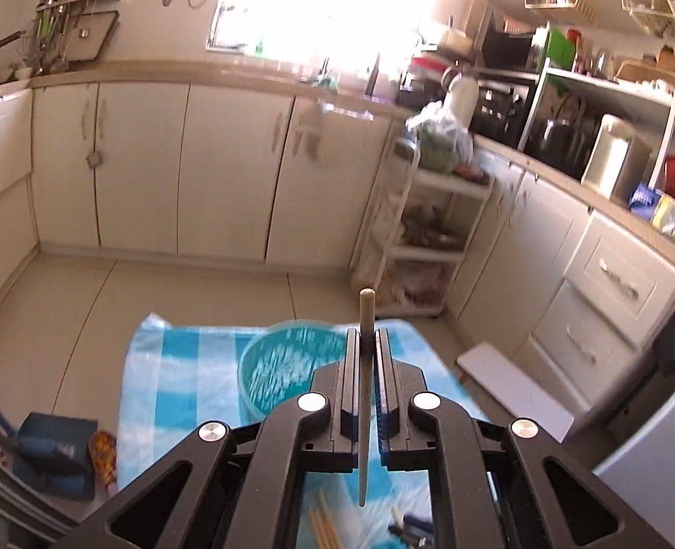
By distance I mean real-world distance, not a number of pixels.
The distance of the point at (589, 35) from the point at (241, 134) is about 173.6 cm.
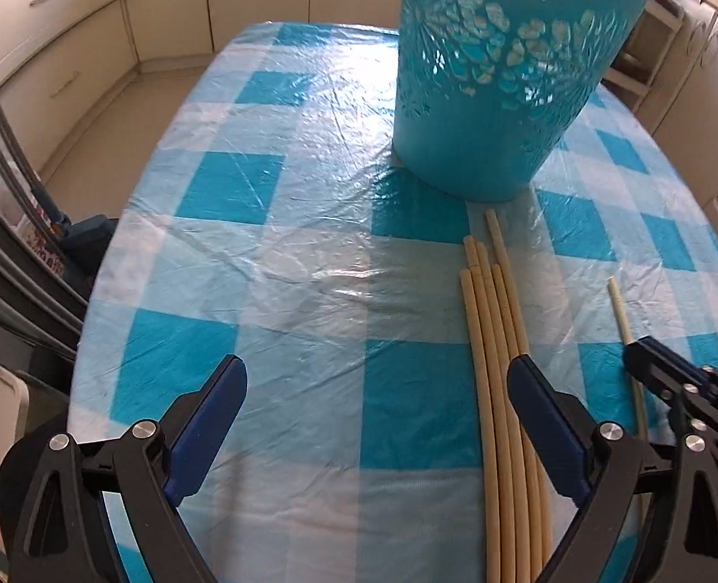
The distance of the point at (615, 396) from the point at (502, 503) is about 8.7 cm.
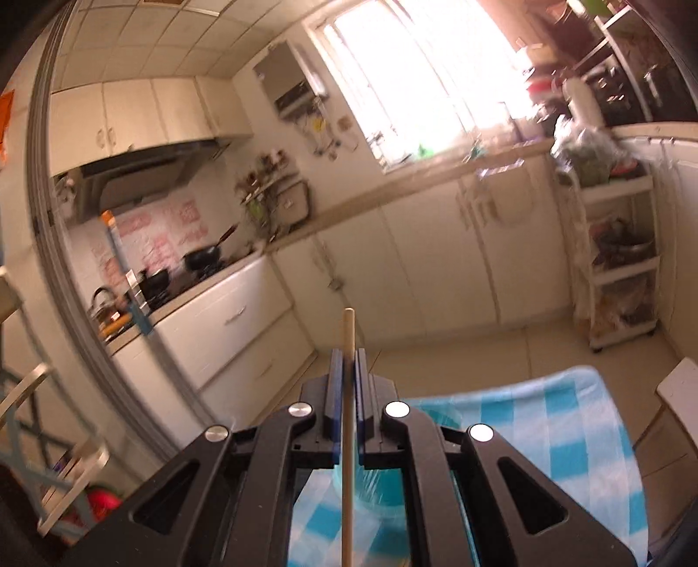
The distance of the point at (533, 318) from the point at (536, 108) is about 113.9 cm.
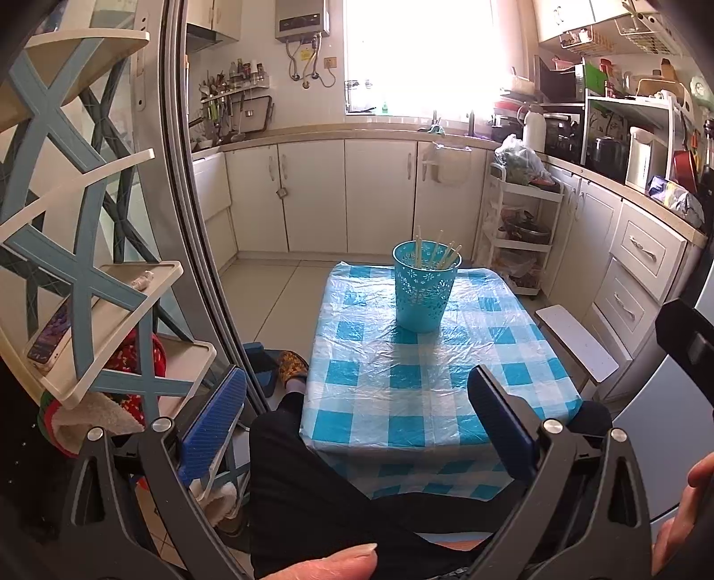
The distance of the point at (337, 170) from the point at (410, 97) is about 85.6 cm.
